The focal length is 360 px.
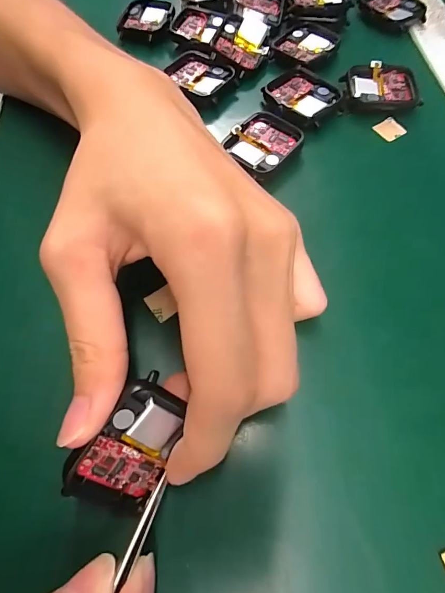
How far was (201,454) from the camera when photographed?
11.8 cm

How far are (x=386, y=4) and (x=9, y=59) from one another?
0.272 metres

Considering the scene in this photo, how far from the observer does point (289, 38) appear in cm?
24.9

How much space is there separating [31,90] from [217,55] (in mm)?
119

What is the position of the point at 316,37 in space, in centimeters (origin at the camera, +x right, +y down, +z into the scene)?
(6.6, -18.3, 24.7)

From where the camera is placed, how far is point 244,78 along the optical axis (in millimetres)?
235

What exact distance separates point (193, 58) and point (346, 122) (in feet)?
0.370

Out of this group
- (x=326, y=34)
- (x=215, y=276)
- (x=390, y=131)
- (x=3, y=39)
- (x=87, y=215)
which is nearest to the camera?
(x=215, y=276)

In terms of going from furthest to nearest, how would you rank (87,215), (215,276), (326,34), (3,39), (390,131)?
(326,34) → (390,131) → (3,39) → (87,215) → (215,276)

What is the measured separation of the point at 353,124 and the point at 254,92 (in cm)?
6.9

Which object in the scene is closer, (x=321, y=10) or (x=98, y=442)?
(x=98, y=442)

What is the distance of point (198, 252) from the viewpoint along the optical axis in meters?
0.099

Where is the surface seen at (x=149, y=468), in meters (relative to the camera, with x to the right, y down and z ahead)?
(-0.027, 0.063, 0.135)

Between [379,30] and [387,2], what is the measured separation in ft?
0.095

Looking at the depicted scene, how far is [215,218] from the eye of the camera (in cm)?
9.9

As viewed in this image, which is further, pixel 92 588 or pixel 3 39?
pixel 3 39

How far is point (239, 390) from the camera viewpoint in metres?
0.102

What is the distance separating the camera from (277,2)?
26.6cm

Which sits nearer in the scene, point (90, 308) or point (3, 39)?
point (90, 308)

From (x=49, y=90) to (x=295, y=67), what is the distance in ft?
0.506

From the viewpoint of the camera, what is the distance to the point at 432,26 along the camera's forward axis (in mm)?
267

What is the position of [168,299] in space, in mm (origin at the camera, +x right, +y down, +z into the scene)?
(-26, 1, 174)

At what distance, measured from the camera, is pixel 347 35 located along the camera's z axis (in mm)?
262
